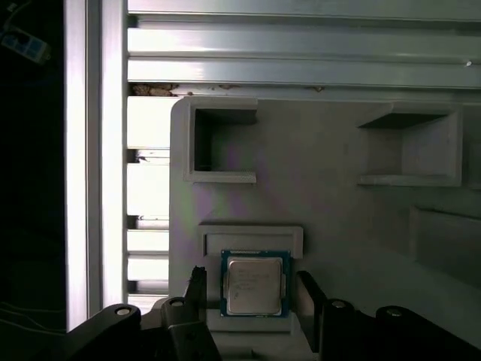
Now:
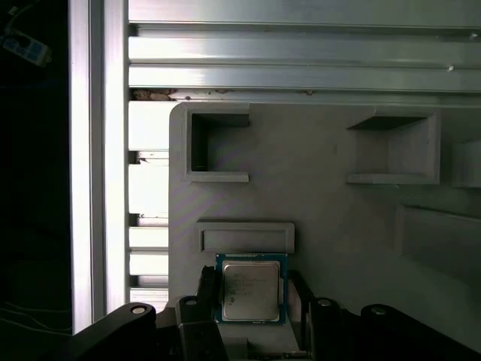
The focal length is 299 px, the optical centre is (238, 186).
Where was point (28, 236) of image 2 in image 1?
[26, 235]
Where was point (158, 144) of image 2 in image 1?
[159, 142]
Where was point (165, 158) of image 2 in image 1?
[166, 157]
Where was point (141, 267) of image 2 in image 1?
[140, 271]
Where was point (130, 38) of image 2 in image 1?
[129, 30]
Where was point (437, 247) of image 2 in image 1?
[456, 254]
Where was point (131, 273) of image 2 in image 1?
[129, 278]
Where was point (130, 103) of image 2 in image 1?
[129, 99]
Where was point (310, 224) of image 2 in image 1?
[319, 227]
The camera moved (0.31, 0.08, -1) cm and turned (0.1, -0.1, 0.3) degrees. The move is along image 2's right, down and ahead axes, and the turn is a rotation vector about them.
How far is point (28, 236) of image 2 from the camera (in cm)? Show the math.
Same point in image 1: (26, 235)
Lens distortion: small
Without the rotation = (26, 235) rotated by (-0.1, 0.1, -0.3) degrees = (27, 237)
Disparity in x = 27 - 28 = -1 px, too small to triangulate
Estimated depth: about 101.6 cm
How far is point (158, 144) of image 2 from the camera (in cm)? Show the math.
Same point in image 1: (159, 142)
Lens distortion: small
Without the rotation = (159, 142) rotated by (-0.1, 0.1, -0.3) degrees = (159, 143)
Disparity in x = 159 - 158 = 1 px, too small to triangulate
Estimated depth: about 18.9 cm
